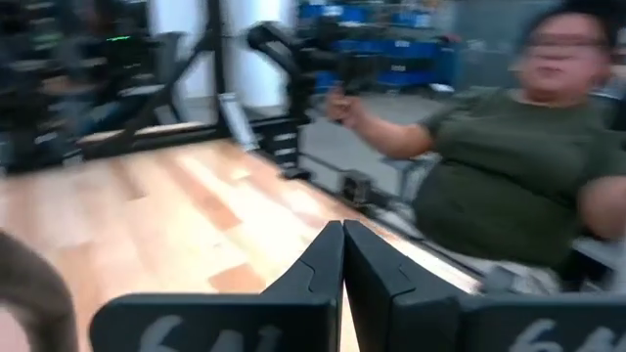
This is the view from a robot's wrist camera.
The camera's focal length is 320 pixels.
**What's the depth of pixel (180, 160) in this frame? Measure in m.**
The depth is 0.634 m.

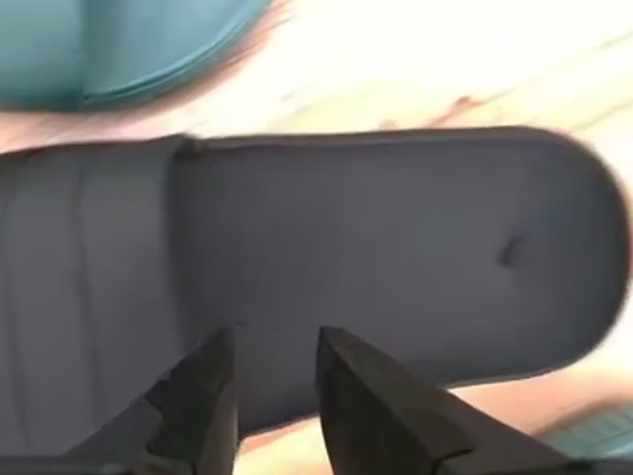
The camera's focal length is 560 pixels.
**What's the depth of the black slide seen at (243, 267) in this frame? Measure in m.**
The depth is 0.159 m.

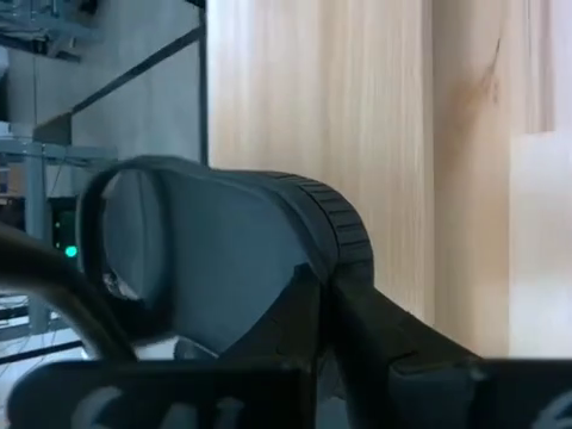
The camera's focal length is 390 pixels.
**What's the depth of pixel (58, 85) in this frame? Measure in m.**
The depth is 3.739 m.

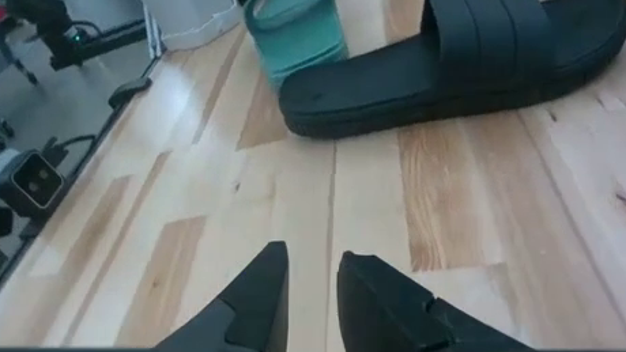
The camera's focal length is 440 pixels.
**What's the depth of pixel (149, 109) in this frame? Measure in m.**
The depth is 0.501 m.

